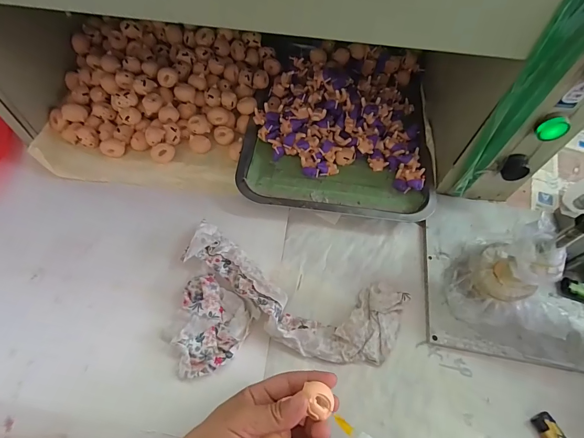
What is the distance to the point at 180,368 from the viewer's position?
33.2cm

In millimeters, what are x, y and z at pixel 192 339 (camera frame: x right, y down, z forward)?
(-104, 125, 343)

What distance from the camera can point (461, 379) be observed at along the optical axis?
35.1 cm

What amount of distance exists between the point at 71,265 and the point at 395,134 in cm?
45.0

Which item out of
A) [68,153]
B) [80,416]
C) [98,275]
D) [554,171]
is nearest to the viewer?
[80,416]

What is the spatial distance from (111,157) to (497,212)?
1.741ft

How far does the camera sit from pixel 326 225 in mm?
436

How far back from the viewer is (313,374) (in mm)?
298

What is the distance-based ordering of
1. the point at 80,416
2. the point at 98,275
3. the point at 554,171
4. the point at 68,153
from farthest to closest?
the point at 554,171, the point at 68,153, the point at 98,275, the point at 80,416

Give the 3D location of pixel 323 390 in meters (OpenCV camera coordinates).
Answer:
(0.027, 0.146, 0.281)

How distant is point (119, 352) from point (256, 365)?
143 mm

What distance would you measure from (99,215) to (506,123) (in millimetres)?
492

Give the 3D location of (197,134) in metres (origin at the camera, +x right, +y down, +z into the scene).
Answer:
(-0.132, -0.117, 0.462)

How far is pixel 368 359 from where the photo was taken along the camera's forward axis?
1.154ft

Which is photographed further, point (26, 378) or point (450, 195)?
point (450, 195)

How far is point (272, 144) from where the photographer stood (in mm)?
461

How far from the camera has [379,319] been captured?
37.1cm

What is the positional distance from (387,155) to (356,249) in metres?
0.149

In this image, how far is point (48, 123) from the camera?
45.4cm

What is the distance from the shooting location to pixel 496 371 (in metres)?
0.359

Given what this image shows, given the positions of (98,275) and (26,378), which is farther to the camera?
(98,275)

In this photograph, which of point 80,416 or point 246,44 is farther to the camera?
point 246,44

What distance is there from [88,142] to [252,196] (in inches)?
9.58
